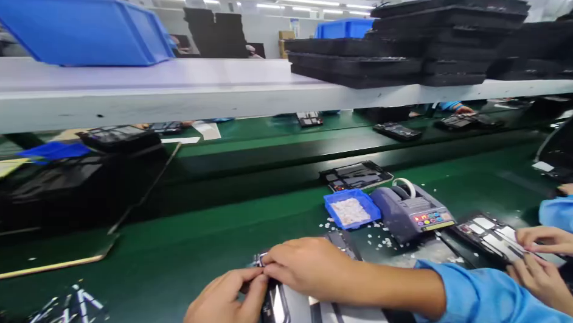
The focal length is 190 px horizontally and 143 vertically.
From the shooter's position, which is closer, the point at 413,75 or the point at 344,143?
the point at 413,75

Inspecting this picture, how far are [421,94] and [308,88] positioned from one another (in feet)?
0.79

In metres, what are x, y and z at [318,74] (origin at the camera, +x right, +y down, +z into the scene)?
(0.064, -0.217, 0.368)

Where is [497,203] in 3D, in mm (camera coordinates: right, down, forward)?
(734, 196, 535)

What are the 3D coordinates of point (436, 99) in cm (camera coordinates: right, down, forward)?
(32.1, -17.6, 36.3)

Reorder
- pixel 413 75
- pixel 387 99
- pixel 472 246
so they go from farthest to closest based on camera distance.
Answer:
pixel 472 246, pixel 387 99, pixel 413 75

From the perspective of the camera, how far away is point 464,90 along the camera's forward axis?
362 mm

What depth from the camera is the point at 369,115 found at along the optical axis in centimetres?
130.6

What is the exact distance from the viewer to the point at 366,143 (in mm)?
942

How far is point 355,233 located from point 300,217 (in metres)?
0.17

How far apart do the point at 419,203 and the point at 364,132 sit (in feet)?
2.38

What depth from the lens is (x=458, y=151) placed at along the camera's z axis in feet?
2.85

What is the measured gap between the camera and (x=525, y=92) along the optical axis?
15.92 inches

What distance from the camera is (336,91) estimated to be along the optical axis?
1.049 feet

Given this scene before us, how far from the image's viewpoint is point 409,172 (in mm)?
718

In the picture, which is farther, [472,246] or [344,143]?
[344,143]

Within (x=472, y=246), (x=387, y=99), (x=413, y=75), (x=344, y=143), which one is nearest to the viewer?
(x=413, y=75)

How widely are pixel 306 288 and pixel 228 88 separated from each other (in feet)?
1.17

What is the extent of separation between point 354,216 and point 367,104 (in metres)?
0.42

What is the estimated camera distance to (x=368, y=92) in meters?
0.33

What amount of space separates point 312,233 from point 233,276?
31.6cm

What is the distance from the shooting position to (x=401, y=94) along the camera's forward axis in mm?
349
